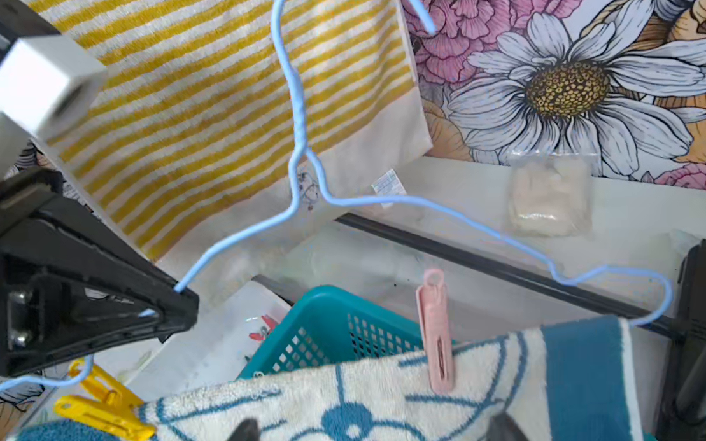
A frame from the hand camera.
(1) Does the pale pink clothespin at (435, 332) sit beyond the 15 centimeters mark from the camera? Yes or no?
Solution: Yes.
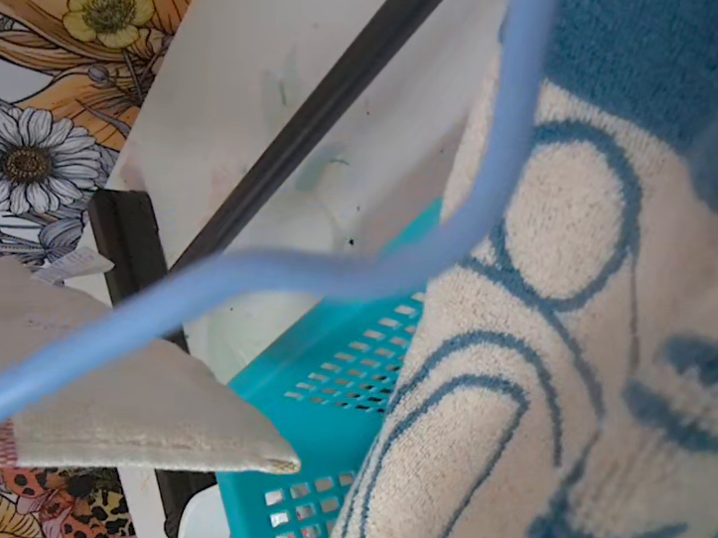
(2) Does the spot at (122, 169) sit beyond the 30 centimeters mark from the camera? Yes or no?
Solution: Yes.
